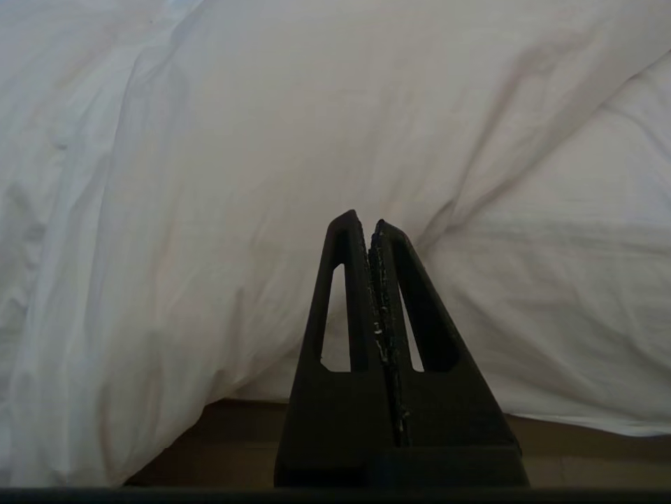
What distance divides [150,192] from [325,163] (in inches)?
4.40

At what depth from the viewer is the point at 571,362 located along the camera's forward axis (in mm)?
375

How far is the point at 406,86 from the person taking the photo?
294 mm

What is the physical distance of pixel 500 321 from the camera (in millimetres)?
359

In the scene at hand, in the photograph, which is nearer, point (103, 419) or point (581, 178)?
point (103, 419)

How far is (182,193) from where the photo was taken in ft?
0.924

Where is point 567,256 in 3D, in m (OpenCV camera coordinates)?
(0.172, 0.003, 0.331)

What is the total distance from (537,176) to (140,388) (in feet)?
1.033

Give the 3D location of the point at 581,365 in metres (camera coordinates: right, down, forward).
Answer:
(0.209, 0.096, 0.377)

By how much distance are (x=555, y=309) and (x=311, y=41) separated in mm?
267

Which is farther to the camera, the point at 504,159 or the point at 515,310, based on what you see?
the point at 515,310

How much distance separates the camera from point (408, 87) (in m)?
0.294

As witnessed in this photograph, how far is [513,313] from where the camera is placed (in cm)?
35.4

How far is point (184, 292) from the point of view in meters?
0.281

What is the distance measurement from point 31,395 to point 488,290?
0.330m

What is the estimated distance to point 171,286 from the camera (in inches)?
11.00

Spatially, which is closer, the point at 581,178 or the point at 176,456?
the point at 581,178
